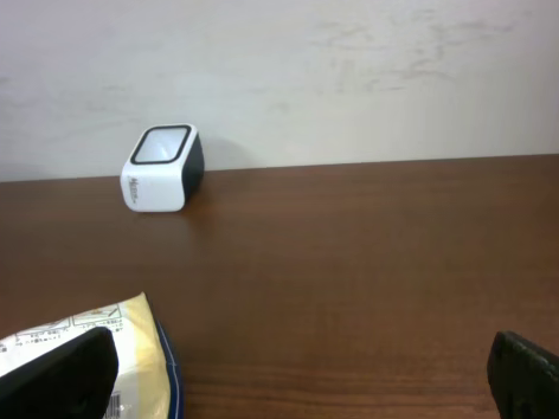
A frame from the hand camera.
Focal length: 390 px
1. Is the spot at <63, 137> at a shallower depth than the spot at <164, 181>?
Nope.
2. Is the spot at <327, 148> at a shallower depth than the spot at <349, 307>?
Nope.
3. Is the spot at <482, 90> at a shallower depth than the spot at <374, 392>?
Nope.
